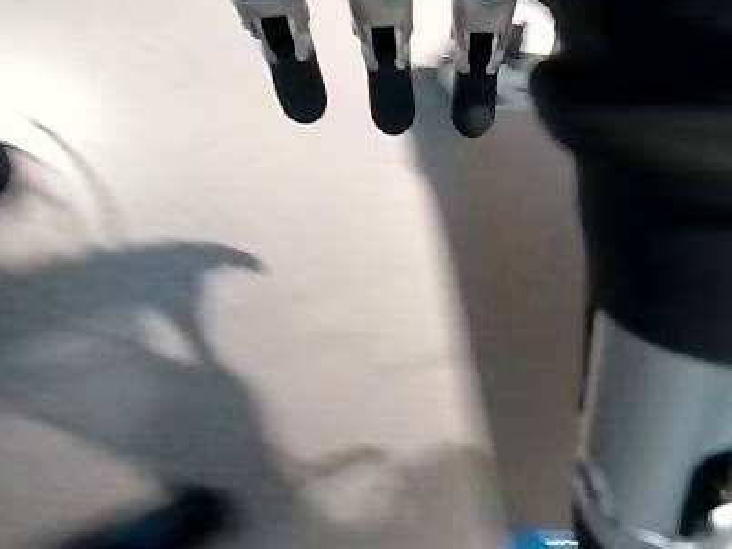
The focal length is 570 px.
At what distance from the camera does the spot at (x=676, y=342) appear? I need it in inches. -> 2.7 in
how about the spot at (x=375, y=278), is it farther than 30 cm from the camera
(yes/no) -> Yes
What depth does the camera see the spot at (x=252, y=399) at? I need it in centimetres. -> 58.7 cm
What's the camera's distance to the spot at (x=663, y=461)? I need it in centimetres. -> 8.2 cm
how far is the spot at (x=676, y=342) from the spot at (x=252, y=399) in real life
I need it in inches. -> 21.7 in
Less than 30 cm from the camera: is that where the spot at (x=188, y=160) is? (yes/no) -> No
